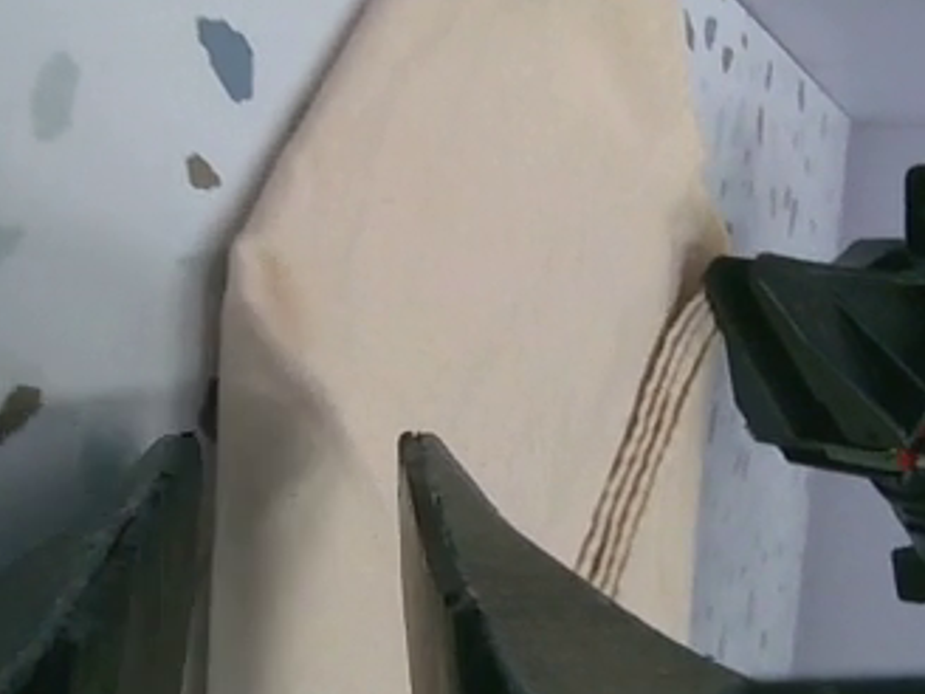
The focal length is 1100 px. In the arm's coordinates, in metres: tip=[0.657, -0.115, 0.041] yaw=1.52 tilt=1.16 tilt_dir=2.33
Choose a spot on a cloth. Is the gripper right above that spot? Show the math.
Cloth: at (486, 229)
Going straight down, the gripper lands at: (179, 425)
Error right in the image ≈ 0.100 m
Error up in the image ≈ 0.022 m
Image right, in the arm's axes = (cos(yaw), sin(yaw)) = (cos(1.52), sin(1.52)) = (0.051, 0.999)
Image up, in the arm's axes = (-sin(yaw), cos(yaw)) = (-0.999, 0.051)
Move = error right × image right + error up × image up = 0.100 × (0.051, 0.999) + 0.022 × (-0.999, 0.051) = (-0.017, 0.101) m
New position = tip + move = (0.657, -0.115) + (-0.017, 0.101) = (0.640, -0.014) m
Length of the move = √((-0.017)² + 0.101²) = 0.102 m
Lined up (within 0.02 m)? 0.102 ≥ 0.02, so no
